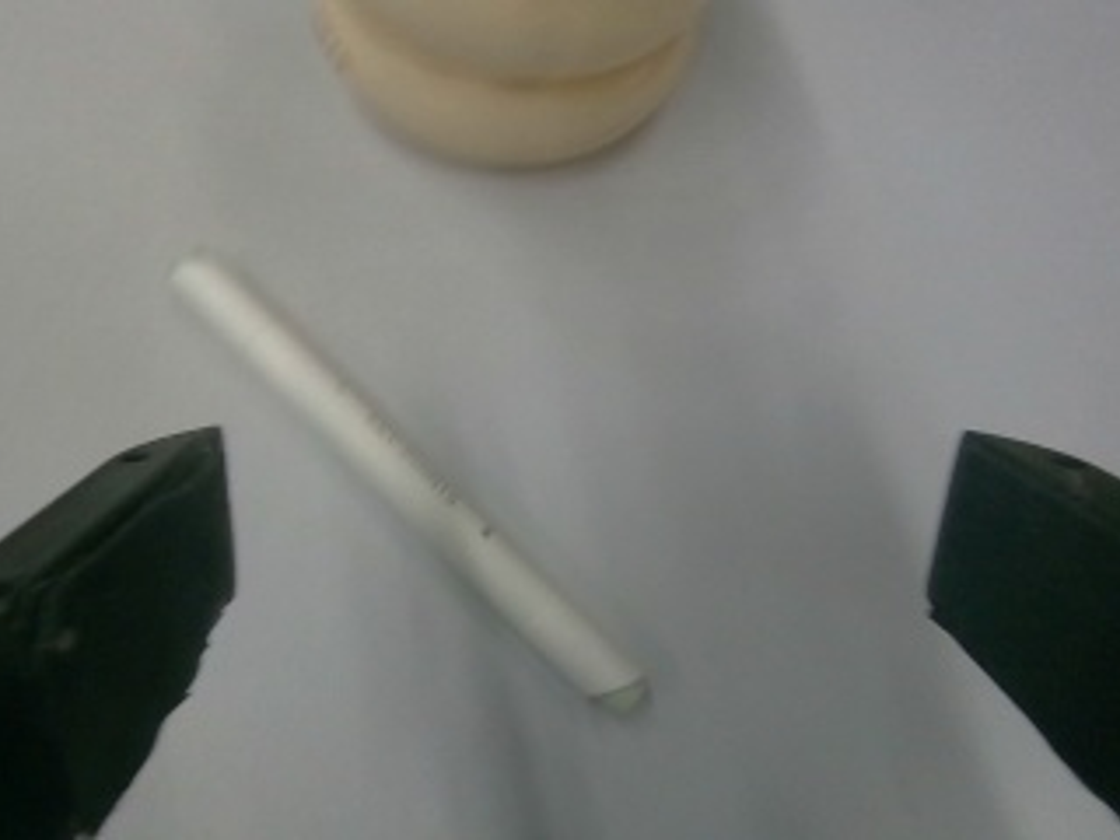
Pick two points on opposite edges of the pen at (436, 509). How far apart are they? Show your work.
Actual span ≈ 15.3 cm
Edge pixels: (184, 260), (634, 705)
Apparent span = sqrt((634 - 184)^2 + (705 - 260)^2) = 633 px
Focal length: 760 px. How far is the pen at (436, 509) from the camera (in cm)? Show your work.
Distance = focal length * actual span / apparent span = 760 * 15.3 / 633 = 18.4 cm
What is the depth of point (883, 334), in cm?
20.8
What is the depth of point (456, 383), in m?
0.191
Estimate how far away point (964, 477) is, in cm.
8.4
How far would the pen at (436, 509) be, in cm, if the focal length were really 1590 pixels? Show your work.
Distance = focal length * actual span / apparent span = 1590 * 15.3 / 633 = 38.4 cm
